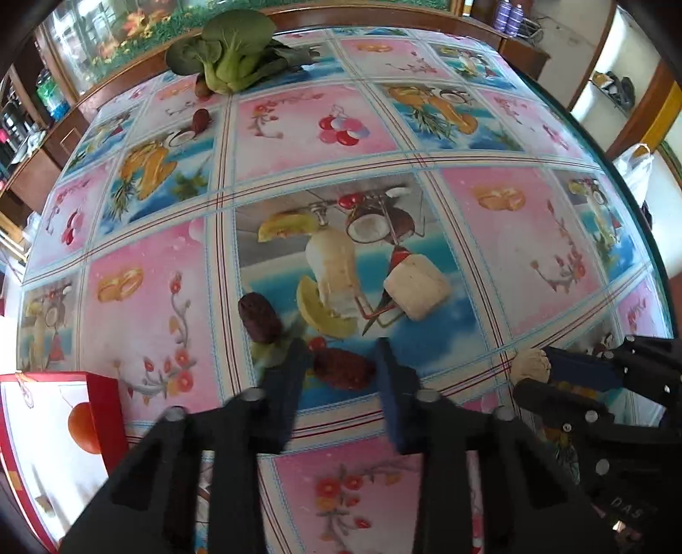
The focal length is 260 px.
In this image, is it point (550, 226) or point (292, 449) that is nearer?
point (292, 449)

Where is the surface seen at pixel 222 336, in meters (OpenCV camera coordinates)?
(-0.062, 0.030, 0.129)

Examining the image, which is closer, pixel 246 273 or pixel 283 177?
pixel 246 273

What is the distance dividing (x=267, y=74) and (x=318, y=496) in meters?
0.373

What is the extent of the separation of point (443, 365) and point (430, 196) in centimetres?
10.7

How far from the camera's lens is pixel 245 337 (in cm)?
12.9

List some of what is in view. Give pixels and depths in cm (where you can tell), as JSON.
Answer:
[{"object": "dark date", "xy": [258, 318], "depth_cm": 12.0}, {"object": "small brown fruit", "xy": [200, 120], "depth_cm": 19.1}, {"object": "table", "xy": [469, 222], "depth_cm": 15.4}, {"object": "green bok choy", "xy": [232, 51]}, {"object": "red date", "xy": [341, 367], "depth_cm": 11.2}, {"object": "pale cut chunk", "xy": [416, 288], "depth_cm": 11.5}]

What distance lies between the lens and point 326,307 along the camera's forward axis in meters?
0.135

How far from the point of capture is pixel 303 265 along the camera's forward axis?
0.144m

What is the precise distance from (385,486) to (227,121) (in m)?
0.302

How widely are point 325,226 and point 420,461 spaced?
0.461ft

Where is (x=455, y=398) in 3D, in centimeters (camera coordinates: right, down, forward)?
(6.0, 6.1, 11.6)

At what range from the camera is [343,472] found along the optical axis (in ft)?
0.340

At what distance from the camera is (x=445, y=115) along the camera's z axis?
20.2cm

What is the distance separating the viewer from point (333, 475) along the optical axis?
4.05 inches

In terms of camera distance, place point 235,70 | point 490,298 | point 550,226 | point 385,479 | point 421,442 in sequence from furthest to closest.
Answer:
point 235,70 → point 550,226 → point 490,298 → point 385,479 → point 421,442

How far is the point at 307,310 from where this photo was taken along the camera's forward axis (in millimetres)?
135

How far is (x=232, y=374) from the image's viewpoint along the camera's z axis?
0.400 feet
